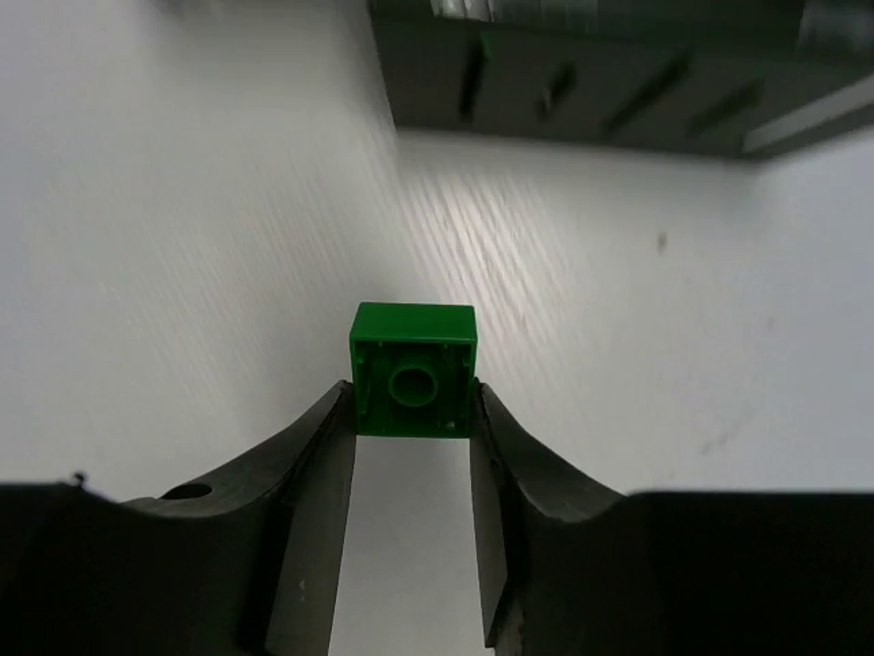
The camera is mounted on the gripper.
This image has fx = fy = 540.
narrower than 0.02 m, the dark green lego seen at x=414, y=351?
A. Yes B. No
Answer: B. No
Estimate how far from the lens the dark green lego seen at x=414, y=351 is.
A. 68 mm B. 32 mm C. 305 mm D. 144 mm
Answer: D. 144 mm
